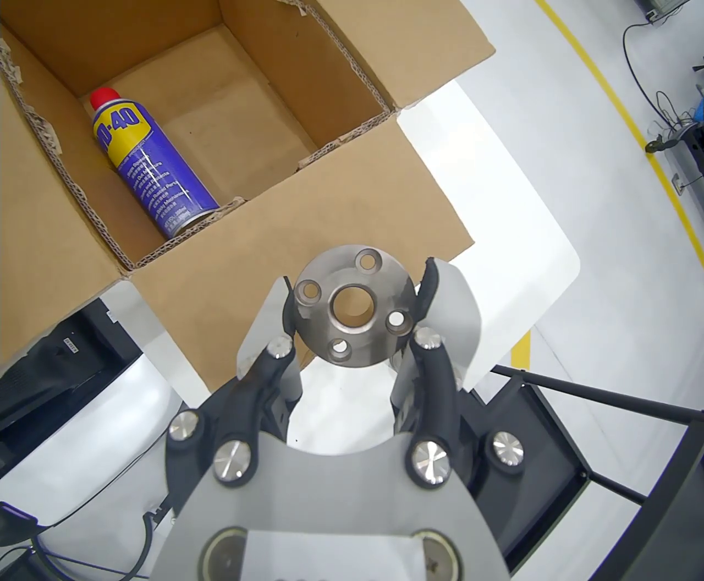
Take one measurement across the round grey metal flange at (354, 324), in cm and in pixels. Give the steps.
True size ≈ 5.6 cm
Endpoints: (354, 245), (354, 367)
Size in the image = 367 − 245 = 122 px
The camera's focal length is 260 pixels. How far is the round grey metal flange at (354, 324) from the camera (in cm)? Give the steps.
Distance = focal length × true size / size in the image = 260 × 5.6 / 122 = 11.9 cm
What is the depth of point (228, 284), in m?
0.178
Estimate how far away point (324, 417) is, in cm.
34.4
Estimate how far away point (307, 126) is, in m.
0.337
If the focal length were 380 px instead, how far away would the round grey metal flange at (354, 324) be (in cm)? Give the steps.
Distance = focal length × true size / size in the image = 380 × 5.6 / 122 = 17.4 cm
